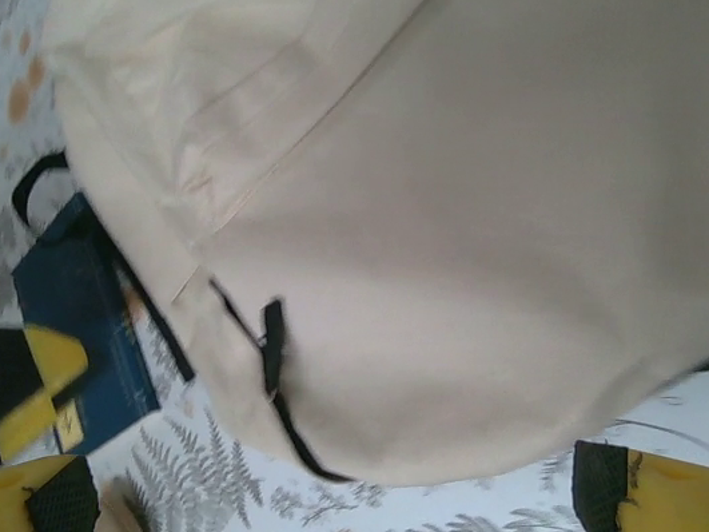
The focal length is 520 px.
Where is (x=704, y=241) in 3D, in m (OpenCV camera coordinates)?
(0.093, -0.007, 0.142)

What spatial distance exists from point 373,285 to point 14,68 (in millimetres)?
470

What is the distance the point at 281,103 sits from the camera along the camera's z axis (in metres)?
0.236

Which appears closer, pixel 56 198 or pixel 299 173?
pixel 299 173

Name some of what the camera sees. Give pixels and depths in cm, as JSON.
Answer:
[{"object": "student bag", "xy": [488, 186], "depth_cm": 18.2}]

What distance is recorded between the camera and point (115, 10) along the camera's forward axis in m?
0.308

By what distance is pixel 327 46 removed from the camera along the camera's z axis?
0.224 m

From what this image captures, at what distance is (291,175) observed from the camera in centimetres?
23.9

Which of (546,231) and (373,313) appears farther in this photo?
(373,313)

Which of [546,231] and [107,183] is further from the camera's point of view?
[107,183]

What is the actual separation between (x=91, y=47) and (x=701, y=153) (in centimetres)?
33.2

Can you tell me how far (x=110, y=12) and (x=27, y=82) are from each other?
8.37 inches

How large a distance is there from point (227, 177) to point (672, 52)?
0.180 metres

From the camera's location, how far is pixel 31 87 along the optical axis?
45.8 centimetres

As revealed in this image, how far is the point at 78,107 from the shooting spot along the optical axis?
1.085ft

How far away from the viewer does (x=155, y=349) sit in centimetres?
35.6

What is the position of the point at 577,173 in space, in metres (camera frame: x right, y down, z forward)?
(0.068, -0.028, 0.163)

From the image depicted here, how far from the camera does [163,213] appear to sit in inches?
11.72
